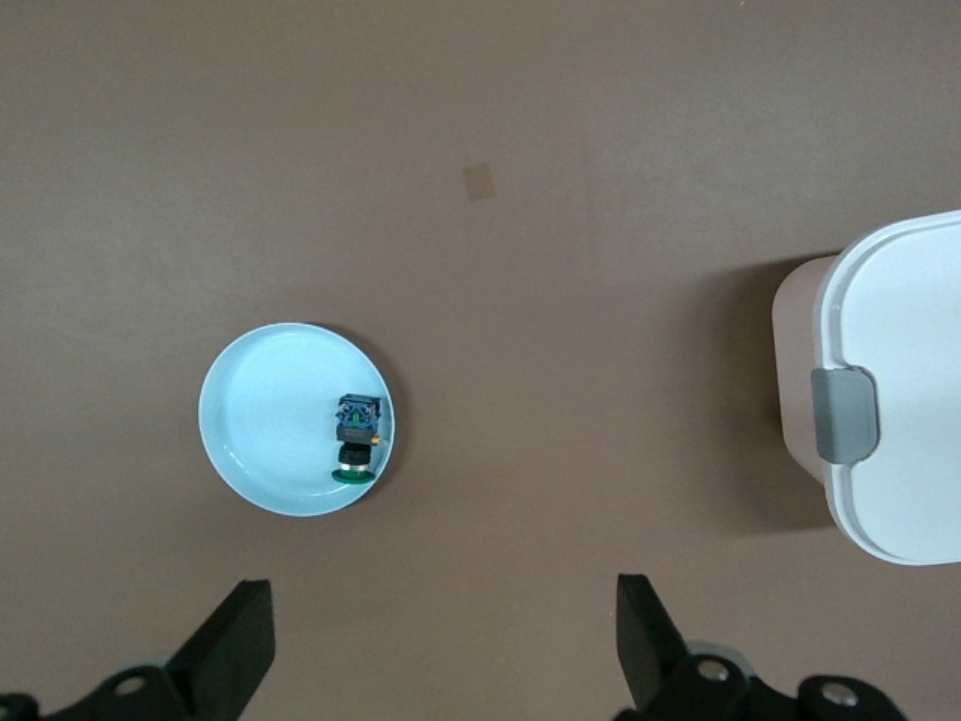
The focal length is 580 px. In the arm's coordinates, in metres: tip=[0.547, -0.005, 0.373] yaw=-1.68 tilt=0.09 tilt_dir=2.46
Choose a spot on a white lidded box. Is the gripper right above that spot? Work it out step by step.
White lidded box: at (901, 392)
Spot straight below the gripper: (495, 365)
Gap right in the picture ≈ 0.271 m
Gap up in the picture ≈ 0.003 m
Picture right, in the arm's axes = (cos(yaw), sin(yaw)) = (cos(-1.68), sin(-1.68)) = (-0.109, -0.994)
Picture up, in the arm's axes = (-sin(yaw), cos(yaw)) = (0.994, -0.109)
Move = gap right × picture right + gap up × picture up = 0.271 × (-0.109, -0.994) + 0.003 × (0.994, -0.109) = (-0.027, -0.270) m
New position = tip + move = (0.547, -0.005) + (-0.027, -0.270) = (0.520, -0.275) m
Length of the move = √((-0.027)² + (-0.270)²) = 0.271 m
Lined up (within 0.02 m)? 0.271 ≥ 0.02, so no
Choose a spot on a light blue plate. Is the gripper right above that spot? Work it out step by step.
Light blue plate: at (269, 398)
Spot straight below the gripper: (495, 365)
Gap right in the picture ≈ -0.215 m
Gap up in the picture ≈ -0.028 m
Picture right, in the arm's axes = (cos(yaw), sin(yaw)) = (cos(-1.68), sin(-1.68)) = (-0.109, -0.994)
Picture up, in the arm's axes = (-sin(yaw), cos(yaw)) = (0.994, -0.109)
Move = gap right × picture right + gap up × picture up = -0.215 × (-0.109, -0.994) + (-0.028) × (0.994, -0.109) = (-0.004, 0.217) m
New position = tip + move = (0.547, -0.005) + (-0.004, 0.217) = (0.543, 0.212) m
Length of the move = √((-0.004)² + 0.217²) = 0.217 m
Lined up (within 0.02 m)? 0.217 ≥ 0.02, so no
